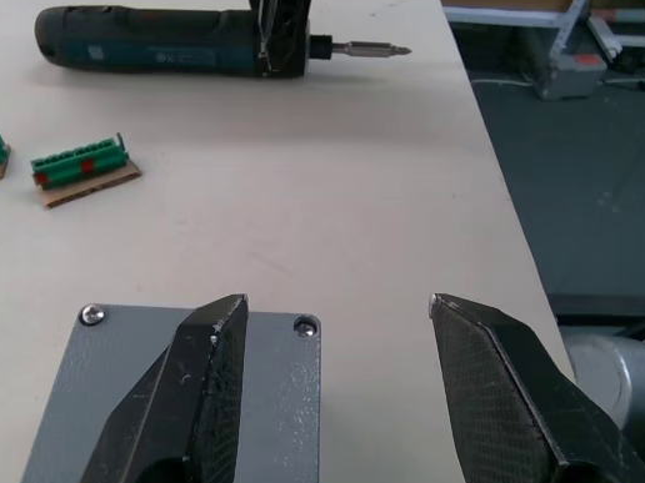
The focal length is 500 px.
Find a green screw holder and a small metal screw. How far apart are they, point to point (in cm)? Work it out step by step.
Green screw holder: pixel (63, 169), depth ≈ 24.9 cm
Small metal screw: pixel (90, 316), depth ≈ 15.1 cm
Offset in the image plane ≈ 8.6 cm
Depth offset = 24.9 - 15.1 = 9.8 cm
Distance = √(offset in the image plane² + depth offset²) = √(8.6² + 9.8²) = 13.0 cm
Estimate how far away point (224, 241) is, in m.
0.242
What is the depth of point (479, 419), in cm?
7.5
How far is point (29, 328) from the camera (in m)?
0.210
